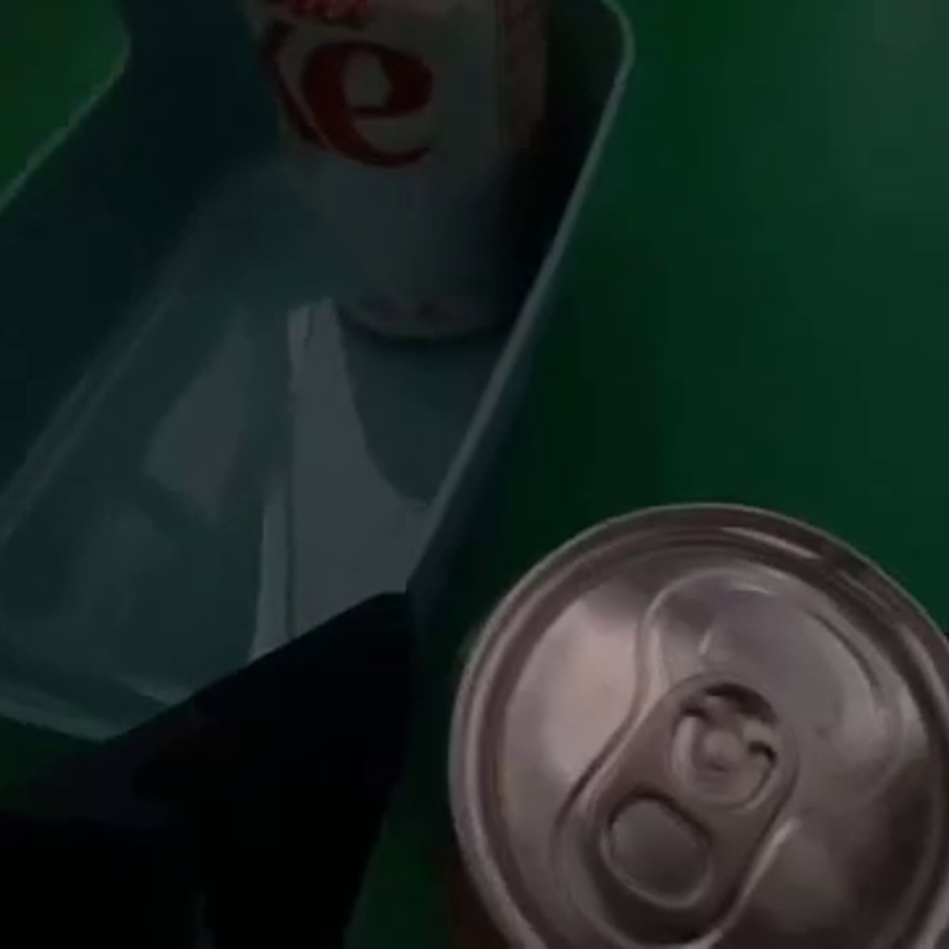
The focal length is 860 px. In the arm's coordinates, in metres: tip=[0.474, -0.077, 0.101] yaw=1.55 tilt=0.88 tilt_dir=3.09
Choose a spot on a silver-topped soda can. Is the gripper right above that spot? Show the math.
Silver-topped soda can: pixel (720, 726)
Going straight down, the gripper lands at: (657, 625)
Gap right in the picture ≈ 0.003 m
Gap up in the picture ≈ -0.017 m
Picture right, in the arm's axes = (cos(yaw), sin(yaw)) = (cos(1.55), sin(1.55)) = (0.021, 1.000)
Picture up, in the arm's axes = (-sin(yaw), cos(yaw)) = (-1.000, 0.021)
Move = gap right * picture right + gap up * picture up = 0.003 * (0.021, 1.000) + (-0.017) * (-1.000, 0.021) = (0.017, 0.003) m
Goal = tip + move = (0.474, -0.077) + (0.017, 0.003) = (0.491, -0.074) m
Length of the move = sqrt(0.017^2 + 0.003^2) = 0.017 m
Lined up (within 0.02 m)? 0.017 < 0.02, so yes
